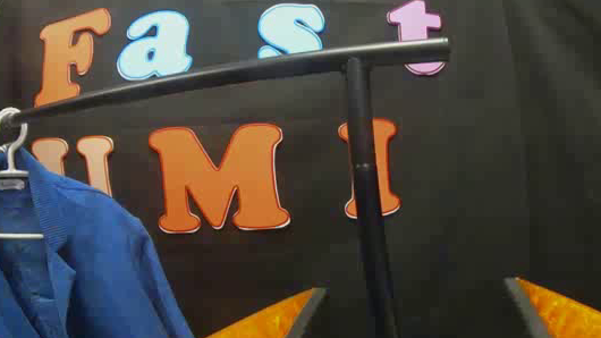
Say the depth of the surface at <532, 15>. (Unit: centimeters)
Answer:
About 102 centimeters.
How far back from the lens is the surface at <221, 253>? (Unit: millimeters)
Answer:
1041 millimeters.
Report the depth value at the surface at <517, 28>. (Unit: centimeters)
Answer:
Maybe 110 centimeters.
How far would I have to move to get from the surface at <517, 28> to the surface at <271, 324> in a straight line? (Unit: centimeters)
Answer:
That's roughly 143 centimeters.
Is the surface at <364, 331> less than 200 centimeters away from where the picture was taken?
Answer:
yes
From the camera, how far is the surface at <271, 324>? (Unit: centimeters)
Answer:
It's about 13 centimeters away.
